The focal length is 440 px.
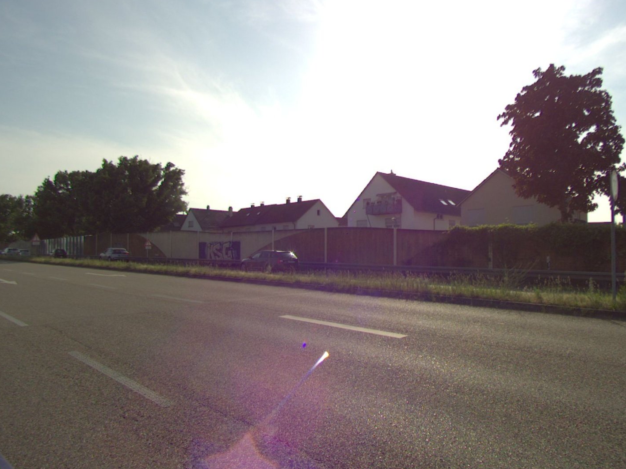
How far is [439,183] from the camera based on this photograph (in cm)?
6378

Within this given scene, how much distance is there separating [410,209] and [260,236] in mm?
21433

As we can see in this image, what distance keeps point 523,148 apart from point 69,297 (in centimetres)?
2134

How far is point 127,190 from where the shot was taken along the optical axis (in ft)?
209

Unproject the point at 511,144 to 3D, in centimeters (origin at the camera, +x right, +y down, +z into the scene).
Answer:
(1129, -497, 2451)

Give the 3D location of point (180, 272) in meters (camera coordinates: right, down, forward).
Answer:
(-6.10, 1.72, 20.70)

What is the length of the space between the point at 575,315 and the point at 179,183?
223 feet

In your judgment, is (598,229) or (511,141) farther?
(511,141)

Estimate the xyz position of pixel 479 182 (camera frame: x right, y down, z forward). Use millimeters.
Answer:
(17002, -5137, 44078)

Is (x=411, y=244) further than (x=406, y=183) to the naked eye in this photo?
No

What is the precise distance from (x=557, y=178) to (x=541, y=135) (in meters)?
2.47

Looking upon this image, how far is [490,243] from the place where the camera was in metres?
21.8

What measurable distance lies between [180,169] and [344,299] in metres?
64.8

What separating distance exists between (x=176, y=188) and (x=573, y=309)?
2605 inches

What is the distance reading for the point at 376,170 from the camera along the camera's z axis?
54.5 m

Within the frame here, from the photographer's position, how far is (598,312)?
8.09 m

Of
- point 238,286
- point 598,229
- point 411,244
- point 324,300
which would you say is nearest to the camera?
point 324,300

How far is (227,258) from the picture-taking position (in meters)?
36.5

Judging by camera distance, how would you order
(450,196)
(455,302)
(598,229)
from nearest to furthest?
1. (455,302)
2. (598,229)
3. (450,196)

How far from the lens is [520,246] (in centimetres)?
2066

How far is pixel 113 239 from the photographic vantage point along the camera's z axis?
60654mm

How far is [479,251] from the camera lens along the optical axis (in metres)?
22.2

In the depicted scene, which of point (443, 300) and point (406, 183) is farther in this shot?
point (406, 183)
